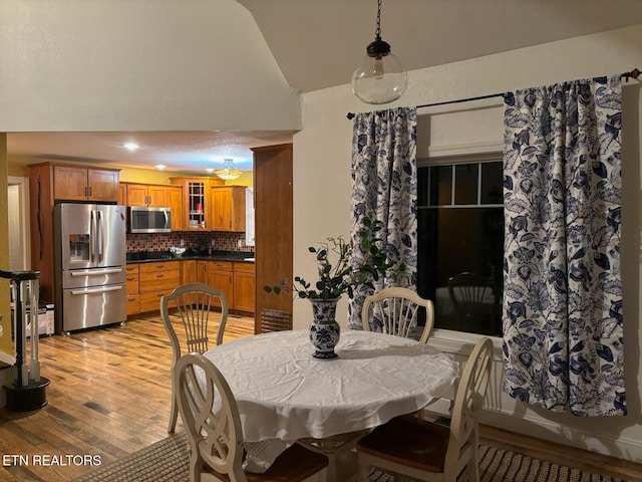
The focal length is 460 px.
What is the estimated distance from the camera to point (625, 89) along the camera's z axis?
2650 millimetres

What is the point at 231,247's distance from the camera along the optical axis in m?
7.95

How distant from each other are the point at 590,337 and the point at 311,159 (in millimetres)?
2440

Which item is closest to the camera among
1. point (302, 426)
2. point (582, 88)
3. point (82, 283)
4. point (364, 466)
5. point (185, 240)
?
point (302, 426)

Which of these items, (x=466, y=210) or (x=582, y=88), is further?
(x=466, y=210)

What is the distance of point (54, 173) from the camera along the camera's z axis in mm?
5723

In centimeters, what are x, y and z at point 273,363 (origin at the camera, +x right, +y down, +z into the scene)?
(-22, 57, 215)

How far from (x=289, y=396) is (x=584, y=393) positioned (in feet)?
6.22

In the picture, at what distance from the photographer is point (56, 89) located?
3854mm

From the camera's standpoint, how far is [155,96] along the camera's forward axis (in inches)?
154

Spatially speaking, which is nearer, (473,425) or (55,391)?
(473,425)

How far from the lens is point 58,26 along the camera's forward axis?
3799 mm

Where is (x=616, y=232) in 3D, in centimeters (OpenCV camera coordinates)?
(166, -5, 260)

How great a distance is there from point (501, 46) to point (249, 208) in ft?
16.9

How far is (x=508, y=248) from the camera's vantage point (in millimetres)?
2904

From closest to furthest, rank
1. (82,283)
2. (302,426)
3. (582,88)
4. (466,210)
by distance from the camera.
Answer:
(302,426) < (582,88) < (466,210) < (82,283)

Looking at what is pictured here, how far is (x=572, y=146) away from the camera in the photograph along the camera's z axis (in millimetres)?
2678

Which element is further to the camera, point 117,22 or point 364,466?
point 117,22

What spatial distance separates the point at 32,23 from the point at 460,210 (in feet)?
12.4

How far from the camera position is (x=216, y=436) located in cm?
168

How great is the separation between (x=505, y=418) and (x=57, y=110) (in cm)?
420

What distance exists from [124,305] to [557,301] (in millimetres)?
5521

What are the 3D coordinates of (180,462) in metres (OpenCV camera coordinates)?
(-0.82, 1.29, 2.71)
